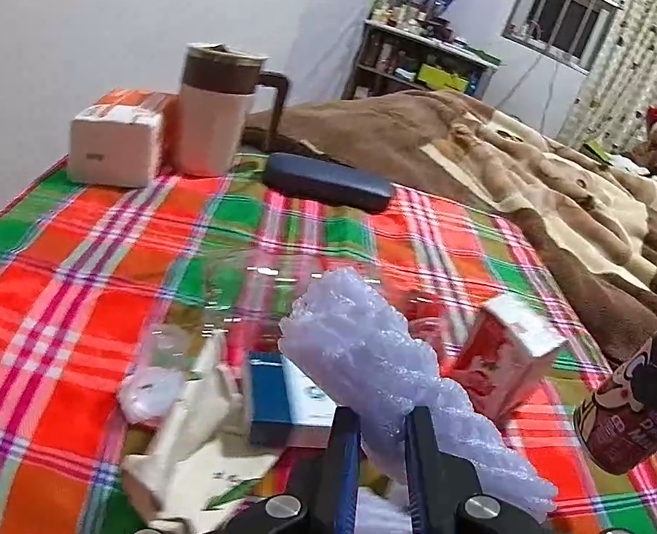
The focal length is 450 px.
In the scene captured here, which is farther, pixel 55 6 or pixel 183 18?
pixel 183 18

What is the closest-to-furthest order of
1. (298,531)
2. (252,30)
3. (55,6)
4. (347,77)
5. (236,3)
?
(298,531) < (55,6) < (236,3) < (252,30) < (347,77)

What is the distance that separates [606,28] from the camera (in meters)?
2.043

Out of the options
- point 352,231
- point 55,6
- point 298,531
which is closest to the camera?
point 298,531

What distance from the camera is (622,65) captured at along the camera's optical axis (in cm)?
197.9

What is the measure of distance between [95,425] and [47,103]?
3.154ft

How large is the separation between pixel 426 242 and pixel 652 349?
0.302 metres

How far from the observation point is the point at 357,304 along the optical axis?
0.465ft

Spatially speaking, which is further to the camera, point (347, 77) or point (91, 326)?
point (347, 77)

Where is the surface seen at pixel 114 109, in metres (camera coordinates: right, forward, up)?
(-0.212, 0.388, 0.155)

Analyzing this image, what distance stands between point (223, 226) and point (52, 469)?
256mm

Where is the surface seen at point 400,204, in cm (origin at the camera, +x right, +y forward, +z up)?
(8.5, 53.1, 7.5)

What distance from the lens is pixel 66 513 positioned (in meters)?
0.158

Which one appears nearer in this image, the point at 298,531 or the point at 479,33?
the point at 298,531

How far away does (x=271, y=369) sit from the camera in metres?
0.238

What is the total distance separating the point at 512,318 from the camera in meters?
0.254

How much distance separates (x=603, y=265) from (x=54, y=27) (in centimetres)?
124.0

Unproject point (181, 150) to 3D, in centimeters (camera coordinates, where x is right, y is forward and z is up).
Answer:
(-15.9, 45.3, 12.5)

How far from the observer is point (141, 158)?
1.296ft

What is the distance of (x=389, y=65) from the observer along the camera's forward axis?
2.305 meters

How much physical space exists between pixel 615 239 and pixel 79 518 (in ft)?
3.253

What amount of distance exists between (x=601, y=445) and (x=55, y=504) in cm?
26.9

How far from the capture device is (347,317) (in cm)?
13.7
